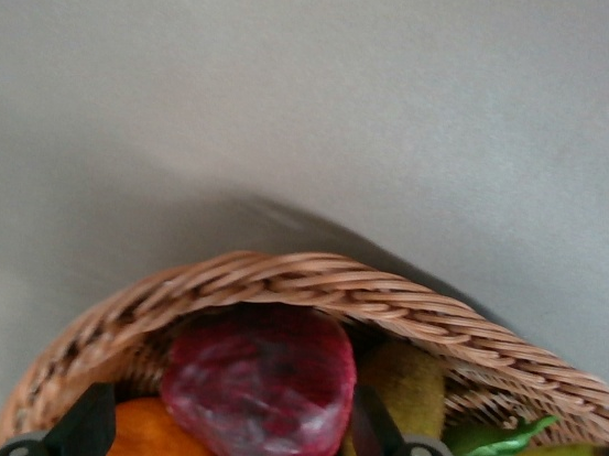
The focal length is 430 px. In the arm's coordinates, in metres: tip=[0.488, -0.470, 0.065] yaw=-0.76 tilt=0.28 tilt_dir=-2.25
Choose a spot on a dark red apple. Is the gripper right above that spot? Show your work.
Dark red apple: at (262, 389)
Going straight down, the gripper lands at: (233, 410)
Error right in the picture ≈ 0.011 m
Error up in the picture ≈ 0.010 m
Picture right, in the arm's axes = (cos(yaw), sin(yaw)) = (cos(-0.76), sin(-0.76)) = (0.725, -0.689)
Picture up, in the arm's axes = (-sin(yaw), cos(yaw)) = (0.689, 0.725)
Move = error right · picture right + error up · picture up = 0.011 · (0.725, -0.689) + 0.010 · (0.689, 0.725) = (0.015, 0.000) m
New position = tip + move = (0.488, -0.470) + (0.015, 0.000) = (0.503, -0.470) m
Length of the move = √(0.015² + 0.000²) = 0.015 m
Lined up (within 0.02 m)? 0.015 < 0.02, so yes
